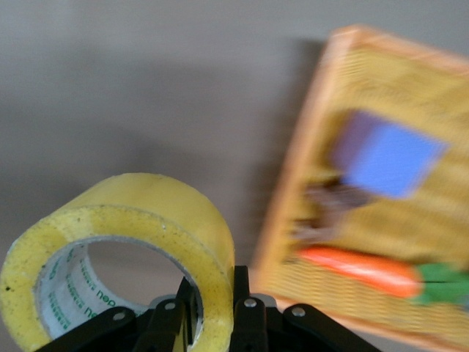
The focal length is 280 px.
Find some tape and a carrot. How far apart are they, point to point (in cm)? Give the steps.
Tape: at (53, 291), depth ≈ 13.4 cm
Carrot: at (391, 276), depth ≈ 33.6 cm
Gap across the image ≈ 28.1 cm
Depth gap = 33.6 - 13.4 = 20.2 cm
Straight-line distance = √(gap across the image² + depth gap²) = √(28.1² + 20.2²) = 34.6 cm
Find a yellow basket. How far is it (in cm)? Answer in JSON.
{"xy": [412, 83], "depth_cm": 26.5}
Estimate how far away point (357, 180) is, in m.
0.263
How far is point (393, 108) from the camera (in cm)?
29.5
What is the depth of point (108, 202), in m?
0.113
